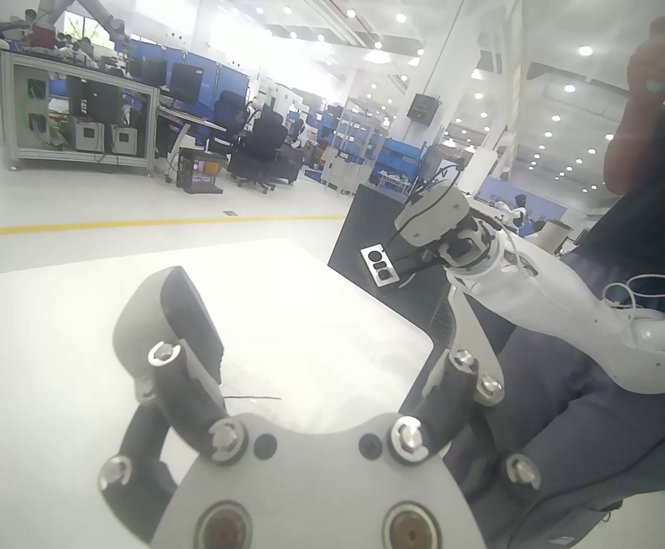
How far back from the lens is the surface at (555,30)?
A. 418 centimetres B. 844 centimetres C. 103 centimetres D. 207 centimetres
A
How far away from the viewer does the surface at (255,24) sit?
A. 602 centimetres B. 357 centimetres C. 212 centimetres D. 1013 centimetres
A
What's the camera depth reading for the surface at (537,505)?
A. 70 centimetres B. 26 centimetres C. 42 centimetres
C
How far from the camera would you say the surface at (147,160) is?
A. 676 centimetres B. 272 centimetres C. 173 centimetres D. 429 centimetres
B
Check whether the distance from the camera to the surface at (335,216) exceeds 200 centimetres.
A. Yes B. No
A
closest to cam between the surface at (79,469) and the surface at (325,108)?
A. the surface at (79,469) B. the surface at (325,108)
A
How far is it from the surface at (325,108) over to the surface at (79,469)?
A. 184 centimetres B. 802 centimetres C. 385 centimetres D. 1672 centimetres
B
